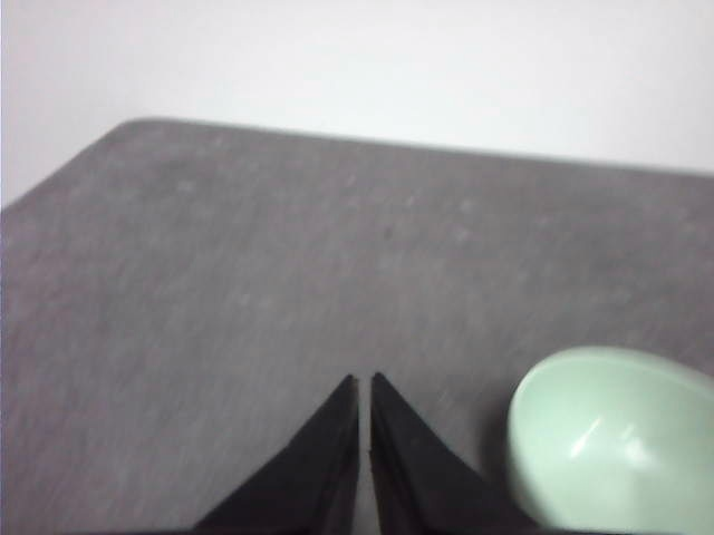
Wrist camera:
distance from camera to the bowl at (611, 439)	28.0 cm
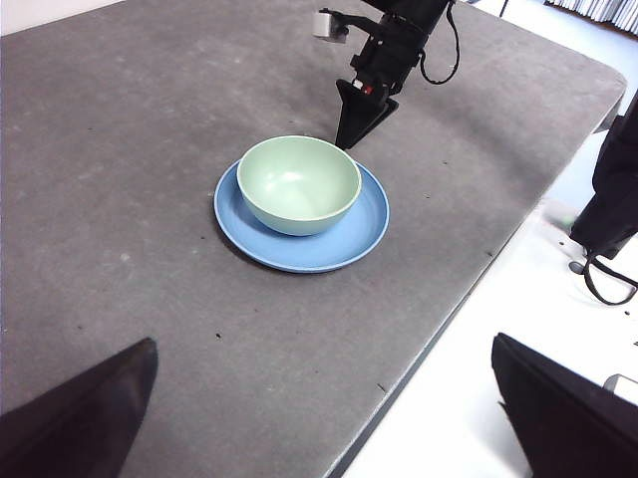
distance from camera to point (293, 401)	39.7 cm
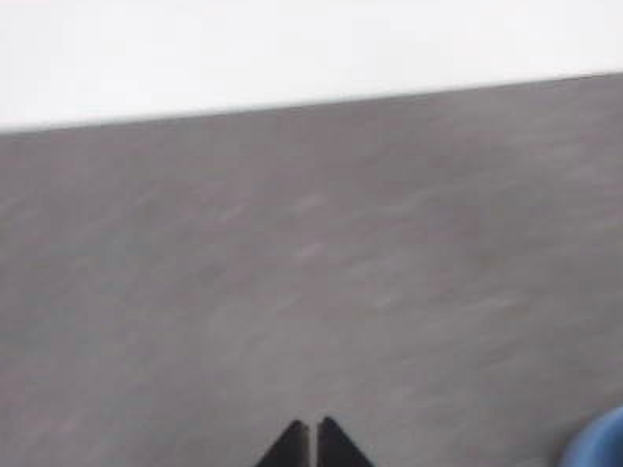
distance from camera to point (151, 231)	57.4 cm
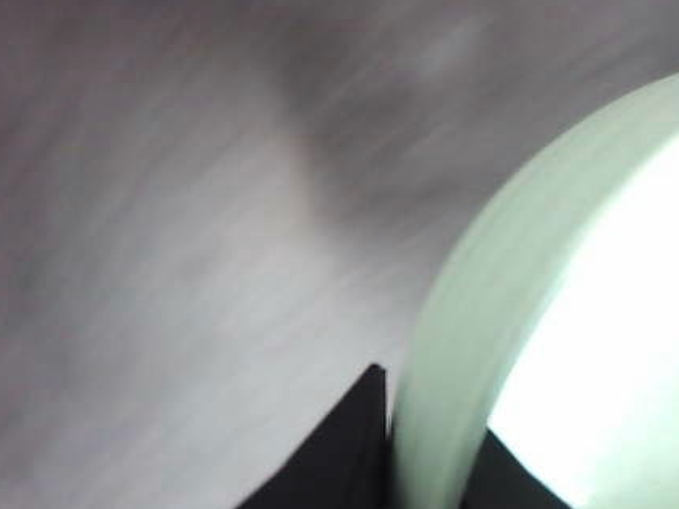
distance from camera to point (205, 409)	20.6 cm
